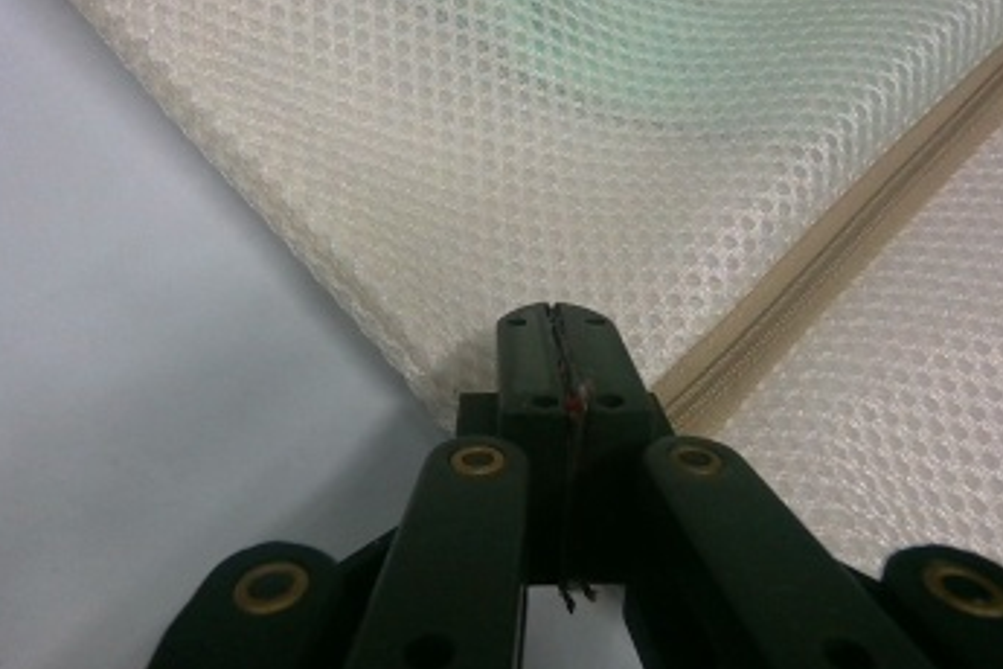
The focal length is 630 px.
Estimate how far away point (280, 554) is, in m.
0.062
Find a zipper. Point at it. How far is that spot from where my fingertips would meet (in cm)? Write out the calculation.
Where the fingertips would meet: at (545, 382), depth ≈ 11.4 cm
Zipper: at (879, 210), depth ≈ 13.8 cm
Ahead = object depth − fingertip depth = 13.8 − 11.4 = 2.4 cm
Right of the fingertips ≈ 7.6 cm
Down from the fingertips ≈ -3.6 cm
Straight-line distance = √(ahead² + right² + down²) = √(2.4² + 7.6² + (-3.6)²) = 8.7 cm
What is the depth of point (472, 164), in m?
0.128
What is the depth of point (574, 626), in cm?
9.6
